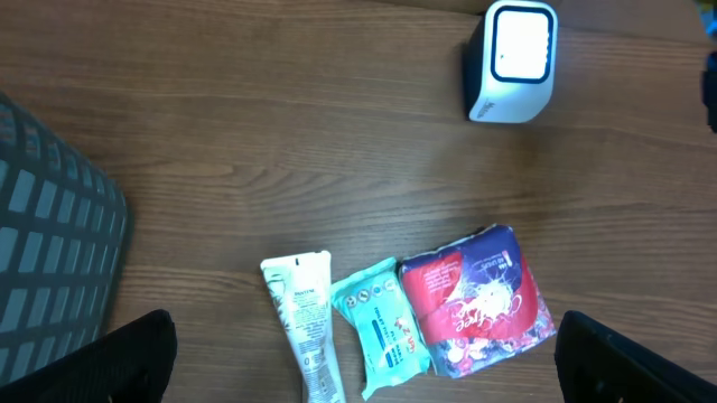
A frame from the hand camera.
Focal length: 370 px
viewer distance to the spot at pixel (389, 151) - 45 centimetres.
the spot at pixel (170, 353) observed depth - 9 centimetres.
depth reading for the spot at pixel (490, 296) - 36 centimetres.
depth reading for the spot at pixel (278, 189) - 43 centimetres.
